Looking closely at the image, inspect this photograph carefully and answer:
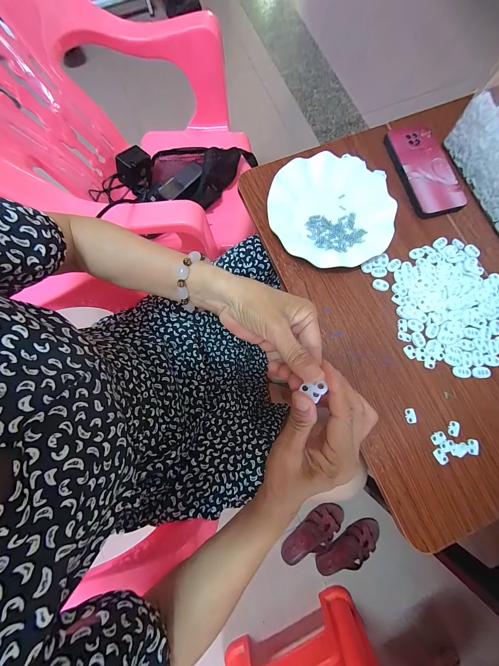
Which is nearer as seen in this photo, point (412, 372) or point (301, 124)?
point (412, 372)

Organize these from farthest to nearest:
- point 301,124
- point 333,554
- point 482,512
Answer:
point 301,124
point 333,554
point 482,512

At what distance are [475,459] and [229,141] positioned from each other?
884mm

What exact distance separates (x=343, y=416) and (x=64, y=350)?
24.7cm

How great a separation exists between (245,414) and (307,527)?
1.818 ft

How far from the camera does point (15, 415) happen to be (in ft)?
0.56

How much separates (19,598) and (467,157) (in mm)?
708

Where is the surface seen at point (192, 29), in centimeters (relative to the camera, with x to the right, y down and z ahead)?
(-12.1, -64.4, 50.5)

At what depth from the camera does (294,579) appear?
82.1 centimetres

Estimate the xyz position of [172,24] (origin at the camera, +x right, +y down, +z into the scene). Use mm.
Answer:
(-167, -668, 516)

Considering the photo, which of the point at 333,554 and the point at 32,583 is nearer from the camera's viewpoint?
the point at 32,583

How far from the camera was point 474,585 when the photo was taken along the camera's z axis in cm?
32.0

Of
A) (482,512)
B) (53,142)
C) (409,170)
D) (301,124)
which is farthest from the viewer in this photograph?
(301,124)

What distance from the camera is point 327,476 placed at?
191 mm

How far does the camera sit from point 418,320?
1.110 feet

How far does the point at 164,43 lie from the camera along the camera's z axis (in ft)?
1.75

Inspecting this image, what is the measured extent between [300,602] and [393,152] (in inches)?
47.96

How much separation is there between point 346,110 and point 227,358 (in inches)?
52.39

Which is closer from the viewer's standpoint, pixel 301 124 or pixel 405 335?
pixel 405 335

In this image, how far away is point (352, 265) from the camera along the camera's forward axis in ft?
1.12

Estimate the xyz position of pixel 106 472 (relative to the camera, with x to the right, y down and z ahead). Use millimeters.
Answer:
(-127, 123, 211)

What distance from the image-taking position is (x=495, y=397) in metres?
0.33

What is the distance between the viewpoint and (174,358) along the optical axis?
0.43 metres
